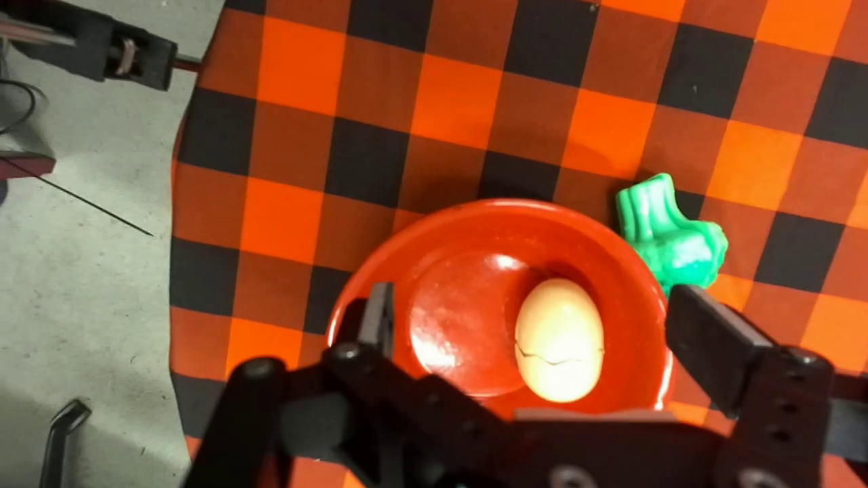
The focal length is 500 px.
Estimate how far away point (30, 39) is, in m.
0.18
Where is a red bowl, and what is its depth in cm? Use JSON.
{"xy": [455, 305], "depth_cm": 28.3}
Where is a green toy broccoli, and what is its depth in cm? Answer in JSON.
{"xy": [678, 248], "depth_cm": 22.7}
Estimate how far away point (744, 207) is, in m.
0.27
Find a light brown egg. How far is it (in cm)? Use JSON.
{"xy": [560, 339], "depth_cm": 24.3}
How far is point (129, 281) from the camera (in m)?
1.05
